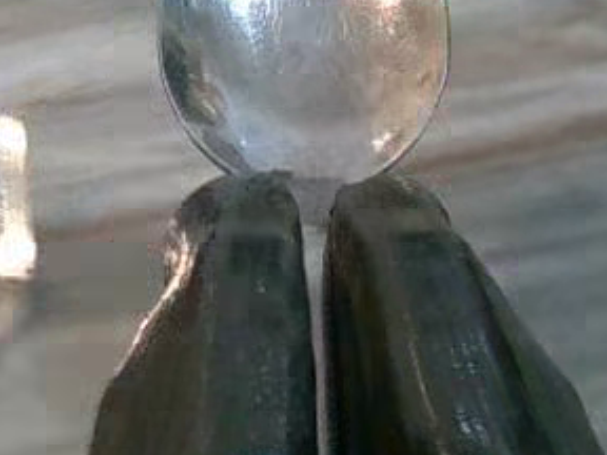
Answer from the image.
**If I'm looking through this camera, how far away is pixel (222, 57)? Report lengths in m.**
0.123 m

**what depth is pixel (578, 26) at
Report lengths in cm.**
25.9 cm

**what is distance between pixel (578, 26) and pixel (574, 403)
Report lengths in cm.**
21.3 cm

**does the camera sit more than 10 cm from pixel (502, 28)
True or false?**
true

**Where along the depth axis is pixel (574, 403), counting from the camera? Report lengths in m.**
0.070 m

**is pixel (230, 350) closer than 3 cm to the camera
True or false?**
false

